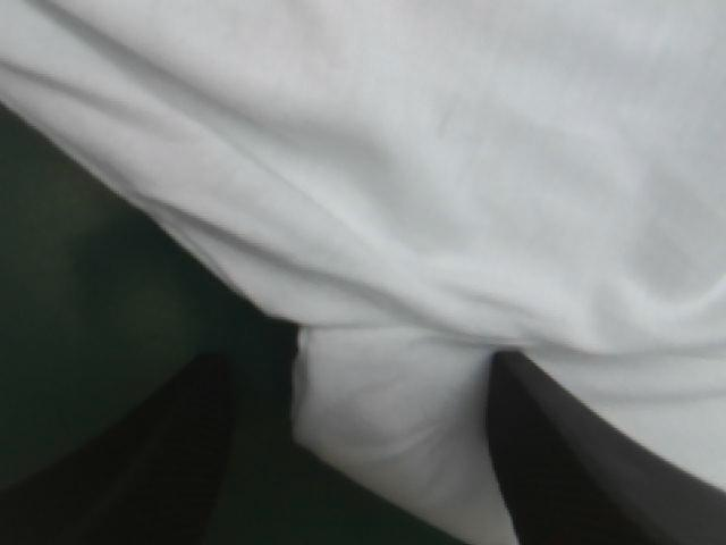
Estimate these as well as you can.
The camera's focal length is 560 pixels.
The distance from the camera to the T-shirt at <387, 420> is 11.7 centimetres.
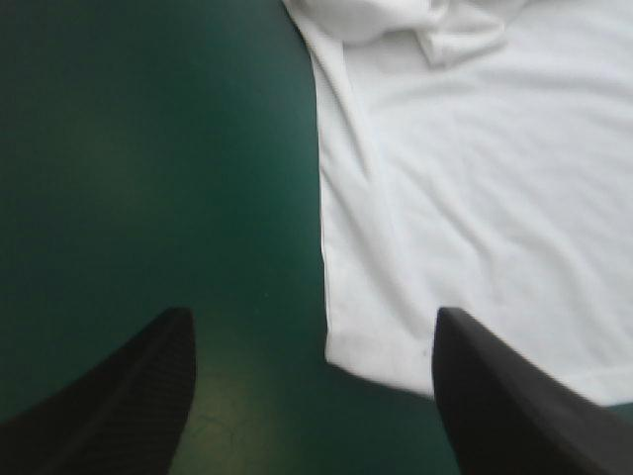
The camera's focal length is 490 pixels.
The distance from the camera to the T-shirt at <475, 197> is 33.5 centimetres.
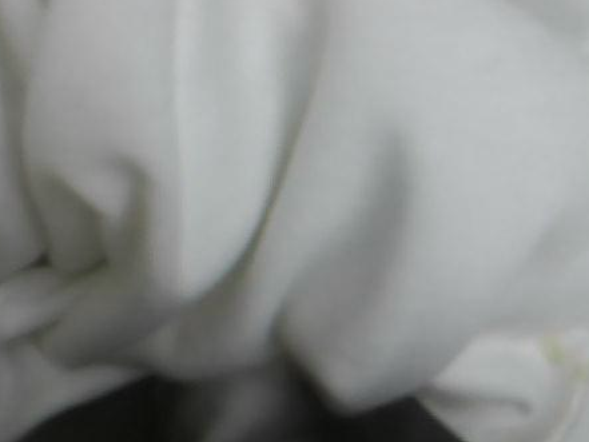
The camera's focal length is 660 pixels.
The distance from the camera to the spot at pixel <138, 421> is 9.0 centimetres.
